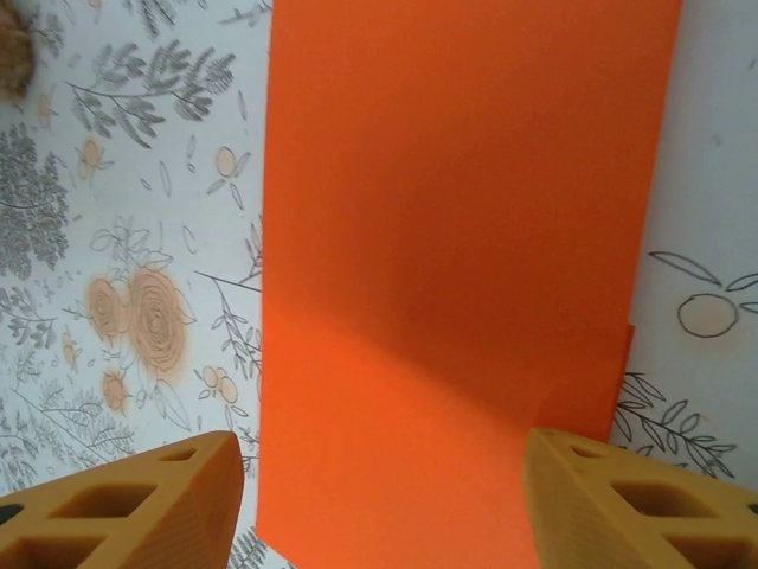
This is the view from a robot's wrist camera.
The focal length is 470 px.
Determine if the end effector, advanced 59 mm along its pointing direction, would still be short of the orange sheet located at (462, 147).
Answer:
nope
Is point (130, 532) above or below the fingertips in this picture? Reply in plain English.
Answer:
In the picture, point (130, 532) is below the fingertips.
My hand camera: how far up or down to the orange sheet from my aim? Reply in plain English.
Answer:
Estimate: 54 mm up.
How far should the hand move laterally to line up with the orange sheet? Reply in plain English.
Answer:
17 mm right or so.
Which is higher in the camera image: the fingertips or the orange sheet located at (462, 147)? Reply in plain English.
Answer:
In the camera image, the orange sheet located at (462, 147) appears higher than the fingertips.
